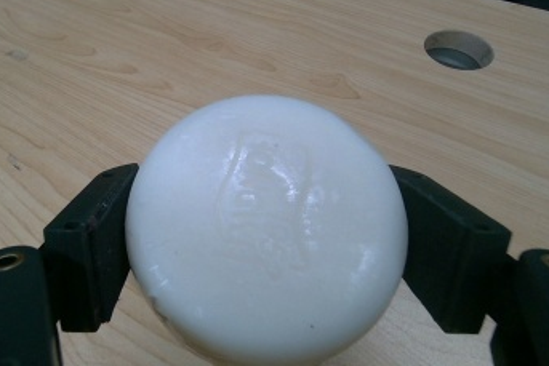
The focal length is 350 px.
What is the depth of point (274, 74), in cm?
27.0
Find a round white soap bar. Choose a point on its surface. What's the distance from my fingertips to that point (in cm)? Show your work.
Where the fingertips would meet: at (255, 194), depth ~ 11.2 cm
Round white soap bar: at (268, 227), depth ~ 7.0 cm
Ahead = object depth - fingertip depth = 7.0 - 11.2 = -4.2 cm
Right of the fingertips ~ -0.1 cm
Down from the fingertips ~ 0.4 cm
Distance = sqrt(ahead**2 + right**2 + down**2) = sqrt((-4.2)**2 + (-0.1)**2 + 0.4**2) = 4.2 cm
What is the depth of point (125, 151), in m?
0.238
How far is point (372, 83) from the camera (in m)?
0.258
